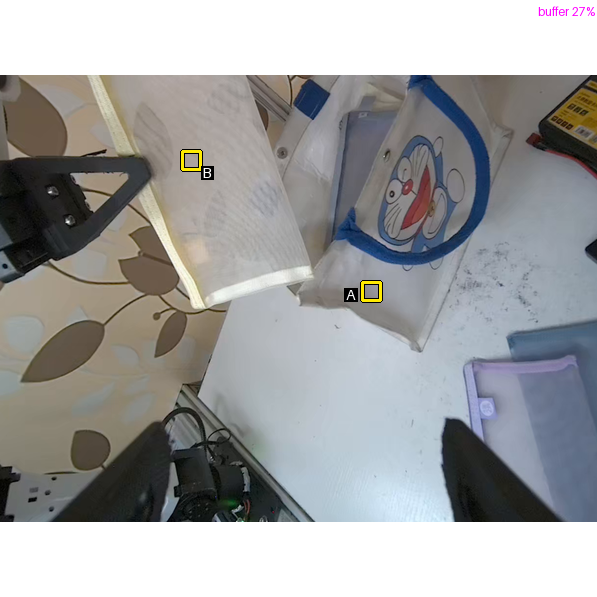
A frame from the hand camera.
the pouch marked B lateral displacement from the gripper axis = 0.09 metres left
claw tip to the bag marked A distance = 0.30 metres
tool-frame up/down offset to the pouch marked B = 0.03 metres up
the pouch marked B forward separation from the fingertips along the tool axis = 0.20 metres
